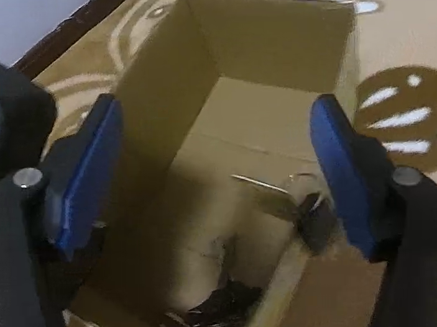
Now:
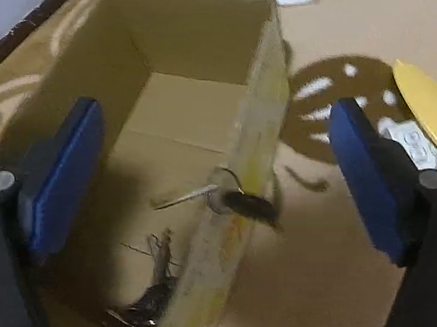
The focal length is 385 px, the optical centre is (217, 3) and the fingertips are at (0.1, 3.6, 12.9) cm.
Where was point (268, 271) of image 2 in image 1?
[331, 276]
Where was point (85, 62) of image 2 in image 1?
[157, 63]
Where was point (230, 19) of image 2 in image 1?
[308, 26]
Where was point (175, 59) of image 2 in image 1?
[247, 64]
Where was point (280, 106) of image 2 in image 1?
[351, 114]
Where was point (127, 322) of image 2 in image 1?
[187, 324]
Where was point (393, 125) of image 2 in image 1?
out of view
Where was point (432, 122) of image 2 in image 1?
out of view
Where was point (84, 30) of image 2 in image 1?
[159, 31]
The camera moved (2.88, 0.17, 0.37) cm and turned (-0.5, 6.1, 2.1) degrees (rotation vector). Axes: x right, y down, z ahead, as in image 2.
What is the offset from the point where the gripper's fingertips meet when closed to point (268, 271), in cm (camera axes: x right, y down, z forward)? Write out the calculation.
Match in image 1: (331, 276)
Lens distortion: too large to triangulate
Estimated depth ≈ 21.5 cm
Right of the camera ≈ 3.6 cm
Down from the camera ≈ 18.5 cm
Offset = (right, down, depth) − fingertips = (3.6, 18.5, 21.5) − (0.1, 3.6, 12.9) = (3.5, 14.9, 8.6) cm
If I closed now, would that point be between the fingertips? no
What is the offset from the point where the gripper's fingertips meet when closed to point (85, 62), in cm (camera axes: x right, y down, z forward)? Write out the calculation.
Match in image 1: (157, 63)
Lens distortion: too large to triangulate
Estimated depth ≈ 29.6 cm
Right of the camera ≈ -10.7 cm
Down from the camera ≈ 4.9 cm
Offset = (right, down, depth) − fingertips = (-10.7, 4.9, 29.6) − (0.1, 3.6, 12.9) = (-10.8, 1.3, 16.7) cm
If I closed now, would that point be between the fingertips? no
